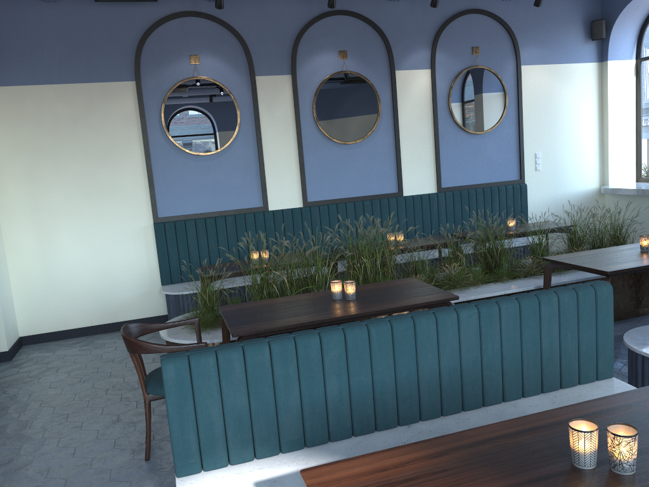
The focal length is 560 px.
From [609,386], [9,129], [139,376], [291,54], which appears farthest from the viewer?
[291,54]

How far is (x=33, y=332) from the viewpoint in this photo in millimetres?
6003

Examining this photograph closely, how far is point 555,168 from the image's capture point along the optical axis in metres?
7.67

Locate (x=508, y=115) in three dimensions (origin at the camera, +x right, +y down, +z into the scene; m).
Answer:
(2.41, -1.67, 7.37)

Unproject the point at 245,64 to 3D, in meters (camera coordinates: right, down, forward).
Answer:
(-0.89, -2.01, 6.32)

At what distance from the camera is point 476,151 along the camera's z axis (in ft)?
23.9

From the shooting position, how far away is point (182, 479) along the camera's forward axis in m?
2.28

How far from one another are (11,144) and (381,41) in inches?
167

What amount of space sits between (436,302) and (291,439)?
147 cm

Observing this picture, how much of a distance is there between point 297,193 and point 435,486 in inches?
208

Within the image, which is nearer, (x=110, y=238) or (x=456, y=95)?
(x=110, y=238)

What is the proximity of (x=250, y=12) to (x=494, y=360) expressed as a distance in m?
5.04

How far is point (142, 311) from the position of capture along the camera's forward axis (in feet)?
20.7

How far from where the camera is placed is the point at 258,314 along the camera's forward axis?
11.6 feet

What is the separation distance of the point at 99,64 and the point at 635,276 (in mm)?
5681

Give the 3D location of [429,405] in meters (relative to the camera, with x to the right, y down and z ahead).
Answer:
(0.48, 0.74, 2.58)

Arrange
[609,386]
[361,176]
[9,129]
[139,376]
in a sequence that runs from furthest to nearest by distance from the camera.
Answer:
[361,176] > [9,129] > [139,376] > [609,386]

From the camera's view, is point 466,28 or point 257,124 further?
point 466,28

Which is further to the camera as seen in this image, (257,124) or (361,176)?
(361,176)

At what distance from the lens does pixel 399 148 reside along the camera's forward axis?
695 centimetres

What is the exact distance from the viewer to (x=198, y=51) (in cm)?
616

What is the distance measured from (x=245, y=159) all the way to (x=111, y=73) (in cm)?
165

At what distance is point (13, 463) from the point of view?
11.3 feet
